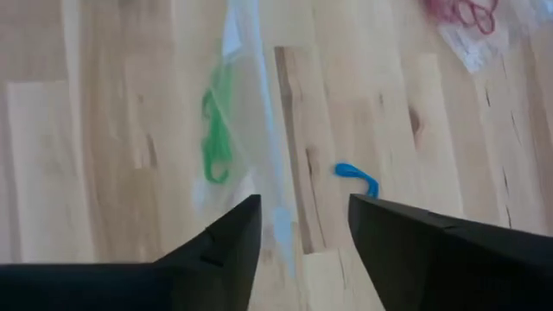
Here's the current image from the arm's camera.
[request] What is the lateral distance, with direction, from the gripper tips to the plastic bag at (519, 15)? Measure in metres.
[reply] right: 0.269
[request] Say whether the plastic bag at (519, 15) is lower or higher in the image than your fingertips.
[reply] higher
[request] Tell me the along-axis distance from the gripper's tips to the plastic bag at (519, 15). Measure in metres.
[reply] 0.264
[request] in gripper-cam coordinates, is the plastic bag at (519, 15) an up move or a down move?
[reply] up
